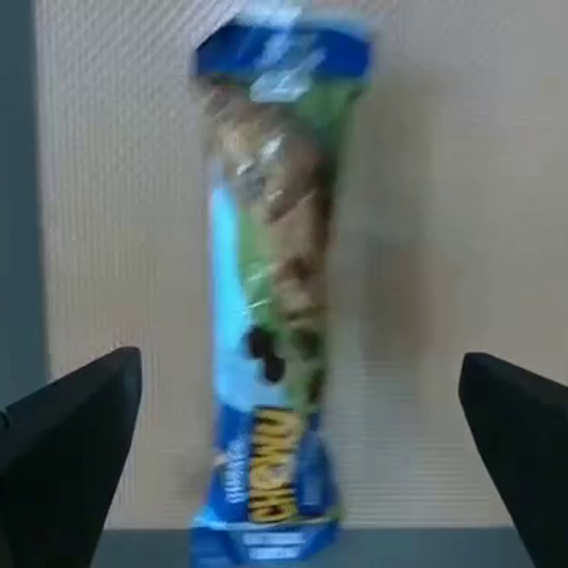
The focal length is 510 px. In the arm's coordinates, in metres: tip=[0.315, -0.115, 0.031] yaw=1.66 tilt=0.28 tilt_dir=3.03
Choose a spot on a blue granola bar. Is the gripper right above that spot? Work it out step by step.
Blue granola bar: pixel (276, 300)
Going straight down, the gripper lands at: (300, 355)
Gap right in the picture ≈ -0.007 m
Gap up in the picture ≈ 0.015 m
Picture right, in the arm's axes = (cos(yaw), sin(yaw)) = (cos(1.66), sin(1.66)) = (-0.089, 0.996)
Picture up, in the arm's axes = (-sin(yaw), cos(yaw)) = (-0.996, -0.089)
Move = gap right × picture right + gap up × picture up = -0.007 × (-0.089, 0.996) + 0.015 × (-0.996, -0.089) = (-0.014, -0.008) m
Target = tip + move = (0.315, -0.115) + (-0.014, -0.008) = (0.301, -0.123) m
Length of the move = √((-0.014)² + (-0.008)²) = 0.016 m
Lined up (within 0.02 m)? 0.016 < 0.02, so yes
